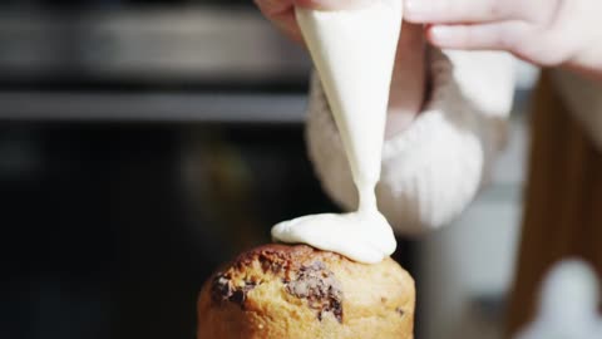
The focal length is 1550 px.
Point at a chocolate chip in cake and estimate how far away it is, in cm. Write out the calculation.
Pixel: (317, 289)
Opposite edges: (299, 270), (341, 313)
Size in pixels = sqrt((341 - 299)**2 + (313 - 270)**2) = 60 px
Real size ~ 2.1 cm
Distance = focal length * real size / size in pixels = 1550 * 2.1 / 60 = 54.2 cm
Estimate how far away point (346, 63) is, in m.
0.549
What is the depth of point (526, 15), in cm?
62.4
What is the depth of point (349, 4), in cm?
54.4
